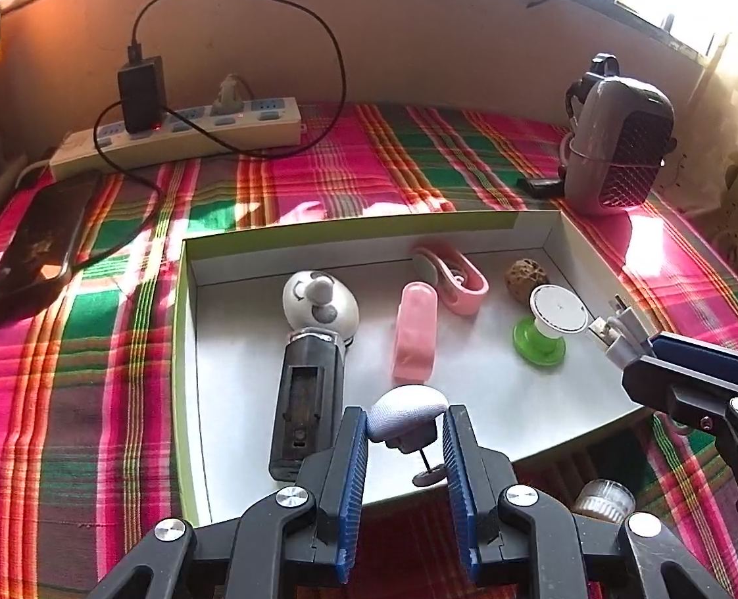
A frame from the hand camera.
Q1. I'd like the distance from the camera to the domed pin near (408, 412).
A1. About 10.9 cm

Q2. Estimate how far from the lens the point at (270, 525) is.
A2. About 6.9 cm

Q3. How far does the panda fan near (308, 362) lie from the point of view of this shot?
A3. About 16.9 cm

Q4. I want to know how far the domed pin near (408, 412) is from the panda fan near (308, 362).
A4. About 7.0 cm

